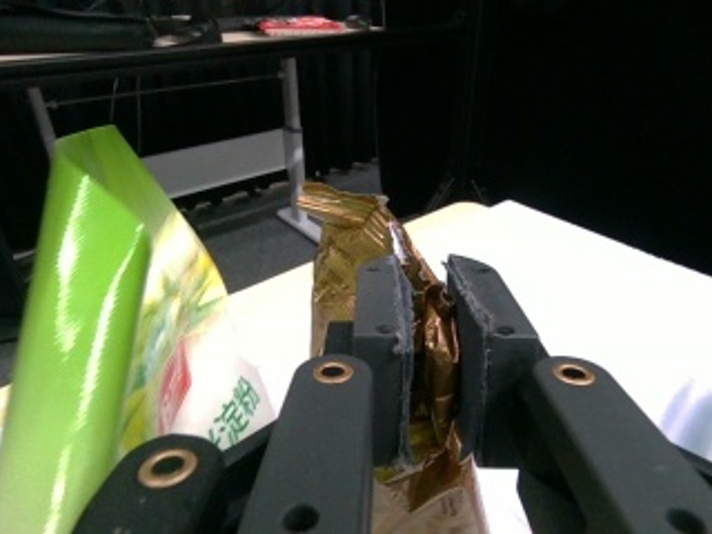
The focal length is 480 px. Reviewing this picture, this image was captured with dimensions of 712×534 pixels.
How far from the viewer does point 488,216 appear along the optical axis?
511mm

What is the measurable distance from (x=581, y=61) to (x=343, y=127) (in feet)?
3.974

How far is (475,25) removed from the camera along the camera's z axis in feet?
4.216

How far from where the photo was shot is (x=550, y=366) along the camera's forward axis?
0.071 m

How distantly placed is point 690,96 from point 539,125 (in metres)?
0.382

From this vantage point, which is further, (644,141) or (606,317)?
(644,141)

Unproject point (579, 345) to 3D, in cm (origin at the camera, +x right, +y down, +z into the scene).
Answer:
(16.1, 5.7, 33.7)

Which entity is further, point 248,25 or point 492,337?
point 248,25

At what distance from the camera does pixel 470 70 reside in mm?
1342

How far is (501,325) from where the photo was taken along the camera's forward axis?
0.079 meters

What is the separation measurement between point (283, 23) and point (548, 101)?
2.401 feet

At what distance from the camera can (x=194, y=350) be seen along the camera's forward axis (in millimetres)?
140

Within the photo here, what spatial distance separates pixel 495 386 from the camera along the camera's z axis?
3.06 inches

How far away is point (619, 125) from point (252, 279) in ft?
3.773

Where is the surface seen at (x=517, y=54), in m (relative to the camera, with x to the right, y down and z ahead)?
(0.454, -0.597, 1.326)

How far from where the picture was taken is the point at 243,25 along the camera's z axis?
1.231 metres

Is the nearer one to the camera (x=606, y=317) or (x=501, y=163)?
(x=606, y=317)
